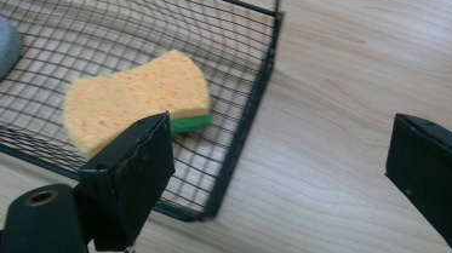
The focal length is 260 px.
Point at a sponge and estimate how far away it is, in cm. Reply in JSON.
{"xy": [136, 99], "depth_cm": 19.1}
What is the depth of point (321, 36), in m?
0.268
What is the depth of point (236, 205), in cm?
20.5
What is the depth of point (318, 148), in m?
0.223
